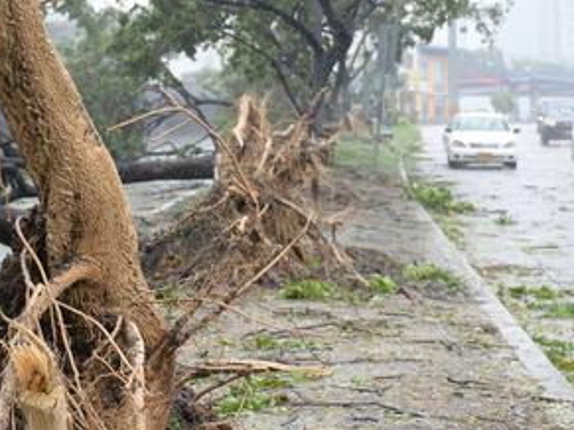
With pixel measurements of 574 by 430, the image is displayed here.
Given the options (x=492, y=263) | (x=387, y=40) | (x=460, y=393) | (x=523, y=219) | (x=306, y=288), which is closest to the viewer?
(x=460, y=393)

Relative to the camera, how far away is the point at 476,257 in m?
15.9

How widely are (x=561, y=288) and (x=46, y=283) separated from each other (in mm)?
9425

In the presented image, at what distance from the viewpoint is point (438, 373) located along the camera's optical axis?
8602 millimetres

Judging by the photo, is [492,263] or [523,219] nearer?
[492,263]

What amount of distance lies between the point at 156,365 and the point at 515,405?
3.53 meters

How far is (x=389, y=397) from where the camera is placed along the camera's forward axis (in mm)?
7828

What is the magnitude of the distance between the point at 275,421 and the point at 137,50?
71.5 ft

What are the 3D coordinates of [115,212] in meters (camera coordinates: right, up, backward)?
(-0.58, 0.01, -4.56)

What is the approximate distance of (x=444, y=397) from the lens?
786cm

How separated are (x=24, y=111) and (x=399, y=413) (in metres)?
3.73

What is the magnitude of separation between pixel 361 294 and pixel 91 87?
2208 cm

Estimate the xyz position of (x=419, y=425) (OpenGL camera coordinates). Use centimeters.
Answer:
(68, -109, -711)

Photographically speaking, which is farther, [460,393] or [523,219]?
[523,219]

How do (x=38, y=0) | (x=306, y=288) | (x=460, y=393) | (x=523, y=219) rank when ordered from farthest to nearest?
(x=523, y=219), (x=306, y=288), (x=460, y=393), (x=38, y=0)

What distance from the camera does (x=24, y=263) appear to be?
4446 millimetres

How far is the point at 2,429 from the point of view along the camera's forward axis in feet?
12.8

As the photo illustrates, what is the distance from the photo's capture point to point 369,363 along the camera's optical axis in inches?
351

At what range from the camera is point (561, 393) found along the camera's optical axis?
26.3ft

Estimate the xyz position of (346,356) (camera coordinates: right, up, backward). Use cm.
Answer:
(39, -95, -919)

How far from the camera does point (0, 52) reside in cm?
405

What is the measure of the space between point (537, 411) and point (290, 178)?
6.84m
